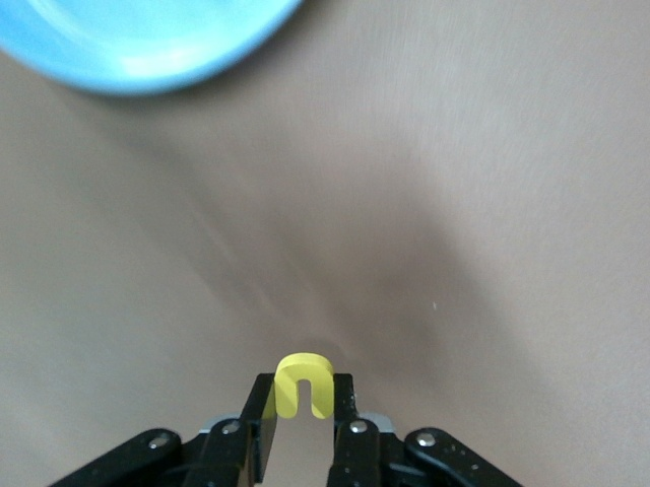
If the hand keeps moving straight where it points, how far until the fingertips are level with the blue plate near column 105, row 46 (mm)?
13 millimeters
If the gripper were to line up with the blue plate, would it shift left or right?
Left
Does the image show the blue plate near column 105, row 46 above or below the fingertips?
Above
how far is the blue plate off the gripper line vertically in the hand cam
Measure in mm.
Up: 147 millimeters
